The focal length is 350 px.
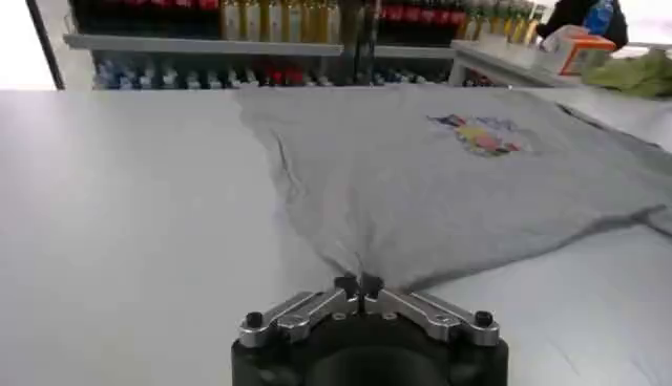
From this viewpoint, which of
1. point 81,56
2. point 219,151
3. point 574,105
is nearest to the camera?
point 219,151

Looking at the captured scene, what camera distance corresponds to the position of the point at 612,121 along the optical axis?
2.112ft

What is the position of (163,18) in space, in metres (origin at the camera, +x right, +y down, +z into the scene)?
(-0.561, -0.578, 1.108)

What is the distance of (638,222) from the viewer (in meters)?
0.36

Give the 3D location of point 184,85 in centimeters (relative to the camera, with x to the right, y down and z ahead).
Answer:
(-55.1, -40.4, 124.3)

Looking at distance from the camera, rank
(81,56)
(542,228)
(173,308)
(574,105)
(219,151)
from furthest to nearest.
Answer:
(81,56) → (574,105) → (219,151) → (542,228) → (173,308)

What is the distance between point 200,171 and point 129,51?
1.24 m

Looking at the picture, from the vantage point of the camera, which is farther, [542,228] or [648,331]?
[542,228]

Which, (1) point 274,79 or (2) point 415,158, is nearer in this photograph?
(2) point 415,158

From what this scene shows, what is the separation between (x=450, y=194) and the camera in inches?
13.93

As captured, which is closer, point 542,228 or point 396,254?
point 396,254

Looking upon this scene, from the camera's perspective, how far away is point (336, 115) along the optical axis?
1.660ft

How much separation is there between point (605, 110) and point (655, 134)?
118 millimetres

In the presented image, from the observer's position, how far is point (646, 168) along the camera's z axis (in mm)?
461

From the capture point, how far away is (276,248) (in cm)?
26.7

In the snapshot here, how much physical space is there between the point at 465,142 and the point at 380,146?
0.416ft

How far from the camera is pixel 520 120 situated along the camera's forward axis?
571 millimetres

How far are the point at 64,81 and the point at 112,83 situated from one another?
6.80 inches

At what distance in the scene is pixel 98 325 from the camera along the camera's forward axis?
7.79 inches

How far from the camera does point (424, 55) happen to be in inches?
55.71

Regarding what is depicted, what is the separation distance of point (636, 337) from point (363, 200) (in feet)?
0.72

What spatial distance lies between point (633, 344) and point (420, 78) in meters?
1.43

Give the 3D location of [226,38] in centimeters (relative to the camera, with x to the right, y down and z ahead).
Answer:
(-38.0, -54.6, 118.1)
